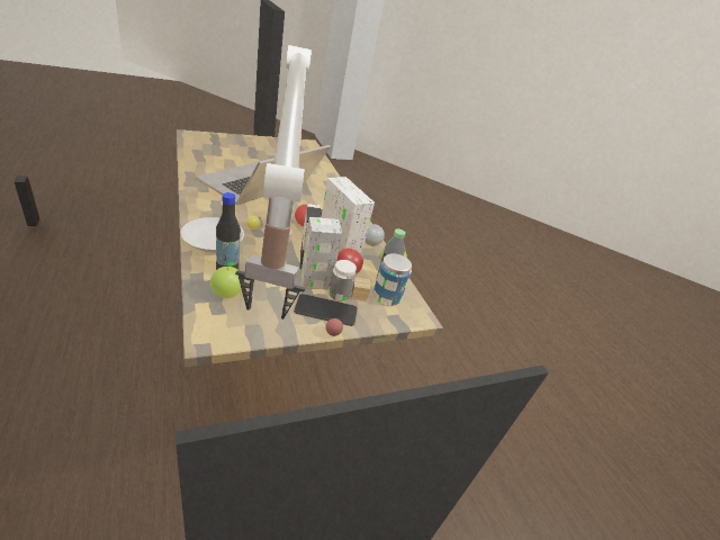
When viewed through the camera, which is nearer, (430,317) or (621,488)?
(430,317)

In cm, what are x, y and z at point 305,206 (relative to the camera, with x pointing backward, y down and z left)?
(-136.2, -21.0, 18.0)

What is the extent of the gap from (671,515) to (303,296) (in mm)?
1627

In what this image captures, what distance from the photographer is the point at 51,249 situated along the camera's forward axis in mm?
2026

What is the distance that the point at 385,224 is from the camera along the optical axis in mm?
2925

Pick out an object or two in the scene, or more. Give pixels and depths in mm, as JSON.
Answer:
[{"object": "box", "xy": [348, 212], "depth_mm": 1201}, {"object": "jar", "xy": [392, 279], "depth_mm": 1088}, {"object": "cube", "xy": [360, 289], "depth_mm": 1121}]

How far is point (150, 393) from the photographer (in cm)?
151.5

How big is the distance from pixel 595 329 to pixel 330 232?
2.051 meters

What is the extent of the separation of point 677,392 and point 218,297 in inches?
91.48

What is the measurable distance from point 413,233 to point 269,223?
228.9cm

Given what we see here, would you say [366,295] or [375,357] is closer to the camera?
[366,295]

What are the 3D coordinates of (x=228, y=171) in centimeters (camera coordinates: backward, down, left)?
(-158.9, -38.0, 50.5)

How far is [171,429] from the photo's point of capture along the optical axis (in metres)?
1.422

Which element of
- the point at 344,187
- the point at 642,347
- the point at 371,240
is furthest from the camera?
the point at 642,347

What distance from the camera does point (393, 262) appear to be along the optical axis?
1.095m

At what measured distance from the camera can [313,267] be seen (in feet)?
3.590

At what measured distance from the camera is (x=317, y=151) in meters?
1.477

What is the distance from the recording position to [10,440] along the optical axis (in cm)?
129.0
